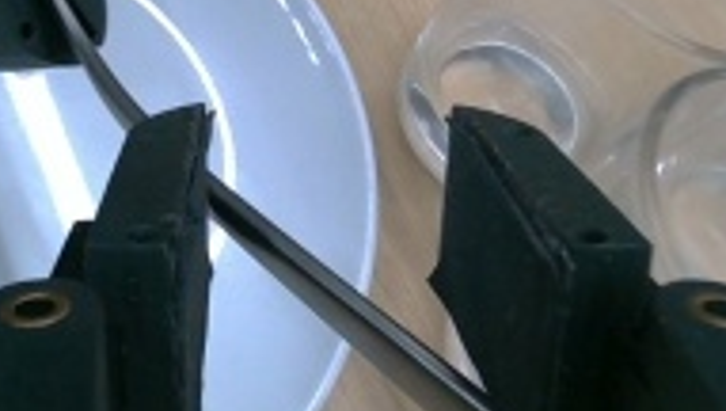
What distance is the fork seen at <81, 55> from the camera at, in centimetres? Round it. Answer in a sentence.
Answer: From the viewpoint of this photo, the fork seen at <81, 55> is 14 centimetres away.
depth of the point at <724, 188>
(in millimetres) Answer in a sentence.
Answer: The distance from the camera to the point at <724, 188> is 205 millimetres.
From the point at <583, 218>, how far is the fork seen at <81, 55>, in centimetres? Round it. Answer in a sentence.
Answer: Taking depth into account, the point at <583, 218> and the fork seen at <81, 55> are 10 centimetres apart.
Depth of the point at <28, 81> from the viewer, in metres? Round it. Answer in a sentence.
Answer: The distance between the lens and the point at <28, 81> is 0.19 metres.
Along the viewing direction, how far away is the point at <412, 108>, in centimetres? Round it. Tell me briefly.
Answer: The depth of the point at <412, 108> is 24 centimetres.
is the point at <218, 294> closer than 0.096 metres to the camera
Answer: no
